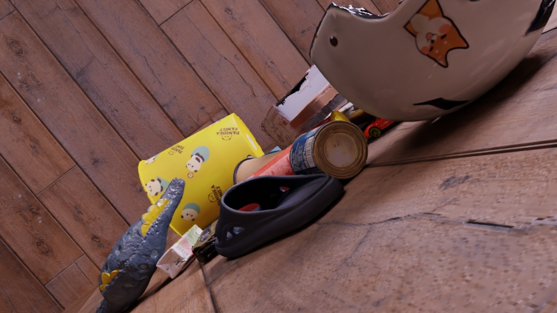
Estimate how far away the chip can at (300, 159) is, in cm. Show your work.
Edges: (235, 171), (363, 164)
True span parallel to the image plane ≈ 19.7 cm
Apparent span = sqrt((363 - 235)^2 + (171 - 164)^2) = 128 px
Focal length ≈ 580 px
Depth = focal length * true span / apparent span = 580 * 19.7 / 128 = 89.3 cm
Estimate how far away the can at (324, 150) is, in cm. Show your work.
Edges: (290, 150), (368, 150)
True span parallel to the image plane ≈ 10.3 cm
Apparent span = 368 - 290 = 78 px
Depth = focal length * true span / apparent span = 580 * 10.3 / 78 = 76.6 cm
